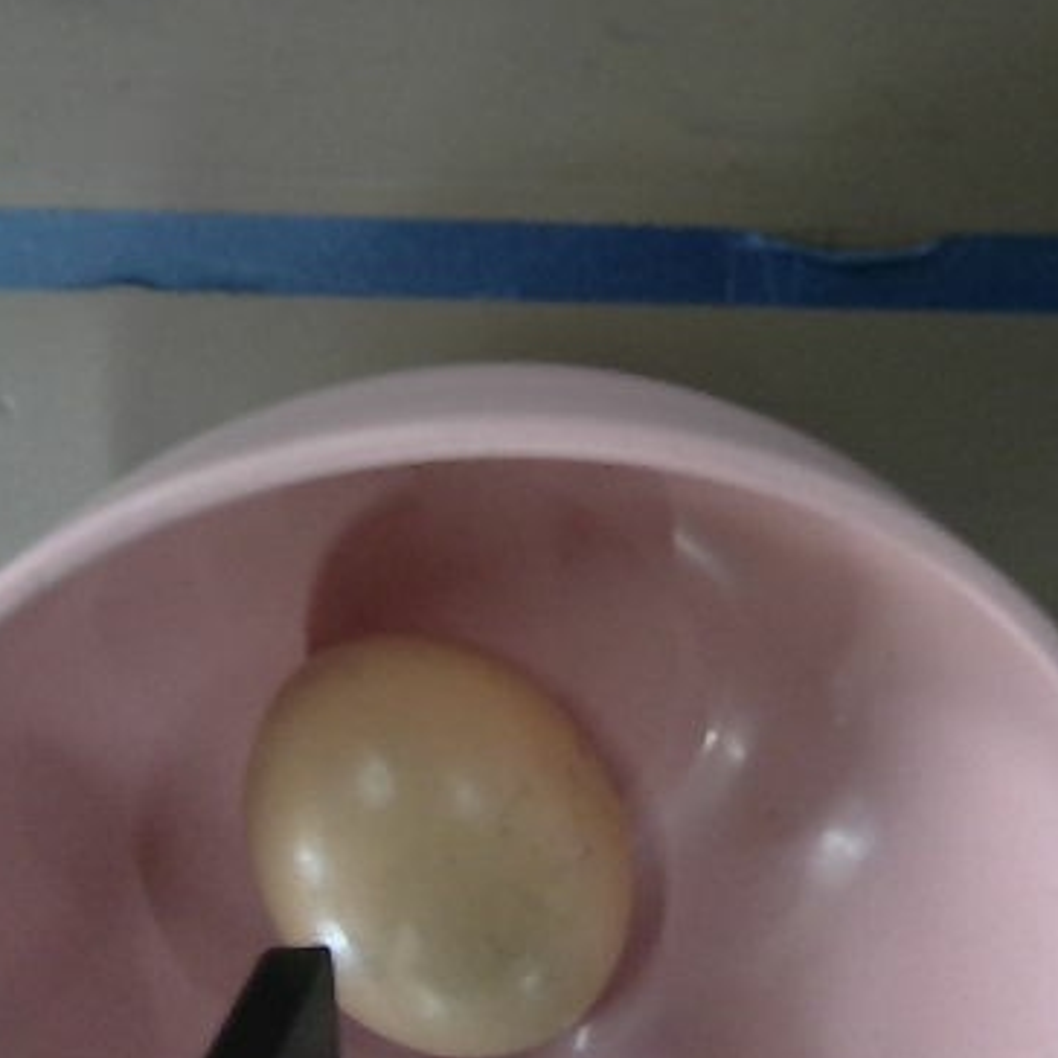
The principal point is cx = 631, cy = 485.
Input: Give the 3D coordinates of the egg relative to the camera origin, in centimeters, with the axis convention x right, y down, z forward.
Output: (-2.4, 4.0, 16.1)
